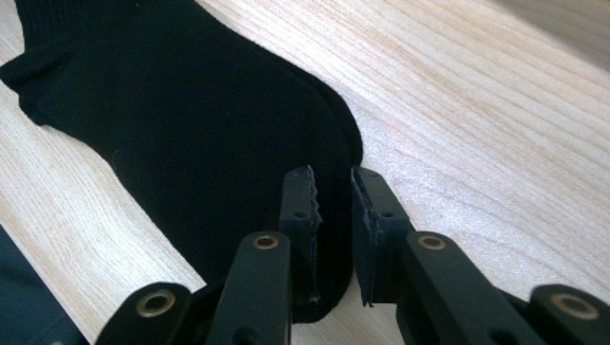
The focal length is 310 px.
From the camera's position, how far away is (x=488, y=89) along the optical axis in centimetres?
11.9

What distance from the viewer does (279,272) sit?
0.06m

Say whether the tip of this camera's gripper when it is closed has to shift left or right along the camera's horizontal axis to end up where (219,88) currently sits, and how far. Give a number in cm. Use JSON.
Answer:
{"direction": "left", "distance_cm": 4.3}

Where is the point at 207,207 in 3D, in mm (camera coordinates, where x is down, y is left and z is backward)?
(13, 36, -116)

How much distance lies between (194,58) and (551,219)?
0.490ft

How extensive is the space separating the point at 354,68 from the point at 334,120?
0.04 metres

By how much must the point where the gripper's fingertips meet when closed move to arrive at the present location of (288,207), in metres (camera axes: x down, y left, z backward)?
(0.002, 0.013, 0.033)

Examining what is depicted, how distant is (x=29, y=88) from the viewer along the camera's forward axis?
6.01 inches

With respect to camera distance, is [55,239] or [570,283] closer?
[570,283]

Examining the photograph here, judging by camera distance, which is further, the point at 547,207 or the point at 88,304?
the point at 88,304

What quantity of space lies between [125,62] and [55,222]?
0.262ft

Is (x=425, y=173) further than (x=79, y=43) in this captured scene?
No

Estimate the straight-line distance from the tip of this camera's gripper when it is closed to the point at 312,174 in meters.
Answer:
0.02

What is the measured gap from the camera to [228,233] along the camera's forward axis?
0.11 metres

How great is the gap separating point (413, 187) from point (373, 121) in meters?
0.03

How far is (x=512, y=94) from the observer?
0.386ft

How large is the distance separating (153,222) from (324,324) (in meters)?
0.08

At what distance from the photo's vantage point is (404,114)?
0.405 feet

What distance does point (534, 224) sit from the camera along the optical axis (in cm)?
11.0

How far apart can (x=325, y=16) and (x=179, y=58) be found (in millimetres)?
66

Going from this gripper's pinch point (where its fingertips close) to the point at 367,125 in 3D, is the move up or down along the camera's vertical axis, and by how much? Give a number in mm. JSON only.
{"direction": "up", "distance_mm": 25}

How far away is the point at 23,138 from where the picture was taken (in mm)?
152

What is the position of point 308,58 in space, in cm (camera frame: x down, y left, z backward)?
(-4.9, -0.2, -13.4)

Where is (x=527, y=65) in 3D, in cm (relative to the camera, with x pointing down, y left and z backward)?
(-4.1, -8.5, -11.8)

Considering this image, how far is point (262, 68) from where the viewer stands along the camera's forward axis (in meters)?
0.12
